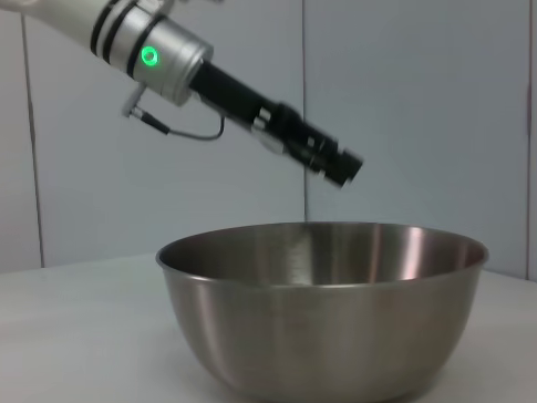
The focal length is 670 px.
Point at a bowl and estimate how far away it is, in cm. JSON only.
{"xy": [321, 316], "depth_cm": 37.1}
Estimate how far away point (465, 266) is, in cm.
45.7
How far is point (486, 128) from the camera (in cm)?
72.9
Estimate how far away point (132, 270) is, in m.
0.82
